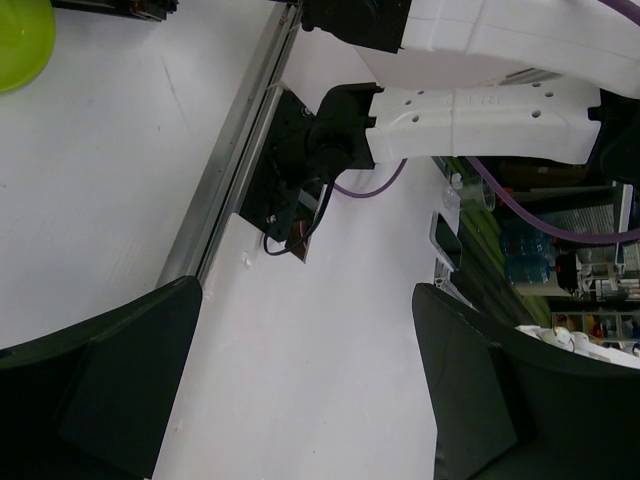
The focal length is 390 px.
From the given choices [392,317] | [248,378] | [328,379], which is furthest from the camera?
[392,317]

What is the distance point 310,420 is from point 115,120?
15.69 inches

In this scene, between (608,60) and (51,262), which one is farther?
(51,262)

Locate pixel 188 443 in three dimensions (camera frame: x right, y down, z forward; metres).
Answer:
(-0.121, 0.184, 0.360)

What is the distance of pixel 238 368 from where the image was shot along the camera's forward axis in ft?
1.353

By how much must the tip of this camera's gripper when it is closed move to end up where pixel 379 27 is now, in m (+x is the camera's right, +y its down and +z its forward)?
(0.048, -0.171, 0.129)

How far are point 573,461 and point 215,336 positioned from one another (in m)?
0.370

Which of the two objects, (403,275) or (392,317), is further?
(403,275)

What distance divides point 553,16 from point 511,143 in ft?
0.347

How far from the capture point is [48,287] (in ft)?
0.966

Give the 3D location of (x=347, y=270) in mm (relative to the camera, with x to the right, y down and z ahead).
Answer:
(41, 40, 583)

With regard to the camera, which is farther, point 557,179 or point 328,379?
point 557,179

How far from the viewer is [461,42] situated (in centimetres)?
28.0

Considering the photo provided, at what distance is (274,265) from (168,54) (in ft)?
0.823

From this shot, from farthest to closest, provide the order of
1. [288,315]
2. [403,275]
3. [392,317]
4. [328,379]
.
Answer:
[403,275] > [392,317] > [328,379] > [288,315]

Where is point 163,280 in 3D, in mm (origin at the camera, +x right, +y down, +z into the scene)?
(-146, 34, 365)

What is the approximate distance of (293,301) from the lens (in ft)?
1.603

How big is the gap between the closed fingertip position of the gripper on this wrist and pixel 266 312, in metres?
0.312

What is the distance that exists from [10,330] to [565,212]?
388.8 cm

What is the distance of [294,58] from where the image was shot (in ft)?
1.763

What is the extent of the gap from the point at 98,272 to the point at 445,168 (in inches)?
31.22

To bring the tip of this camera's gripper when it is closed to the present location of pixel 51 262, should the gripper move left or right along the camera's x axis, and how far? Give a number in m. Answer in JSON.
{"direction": "left", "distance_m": 0.199}

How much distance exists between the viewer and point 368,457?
57.6cm

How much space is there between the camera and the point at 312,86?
0.564 metres

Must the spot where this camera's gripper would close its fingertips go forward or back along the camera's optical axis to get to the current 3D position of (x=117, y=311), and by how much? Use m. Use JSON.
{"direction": "back", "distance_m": 0.044}

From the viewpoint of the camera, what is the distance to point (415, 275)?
29.52 inches

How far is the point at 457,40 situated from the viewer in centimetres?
27.9
